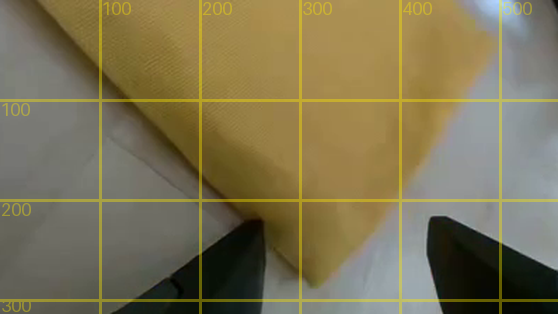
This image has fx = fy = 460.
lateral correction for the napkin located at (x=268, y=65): Left.
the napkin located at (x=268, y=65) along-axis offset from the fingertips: 3 centimeters.
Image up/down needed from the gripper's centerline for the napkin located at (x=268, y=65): Up.
